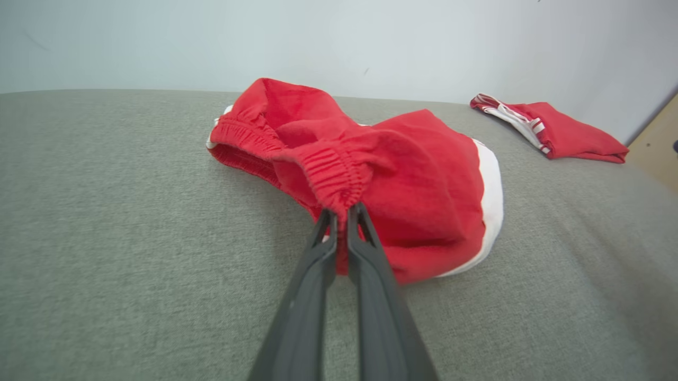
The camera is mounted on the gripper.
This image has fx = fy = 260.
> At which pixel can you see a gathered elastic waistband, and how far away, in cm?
(335, 175), 11.5 centimetres
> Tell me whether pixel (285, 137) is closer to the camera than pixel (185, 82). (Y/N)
Y
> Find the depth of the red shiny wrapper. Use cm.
This photo doesn't show any red shiny wrapper.
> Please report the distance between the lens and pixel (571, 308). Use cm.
approximately 18.1 centimetres
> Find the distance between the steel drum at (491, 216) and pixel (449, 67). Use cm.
I can't see the steel drum here.
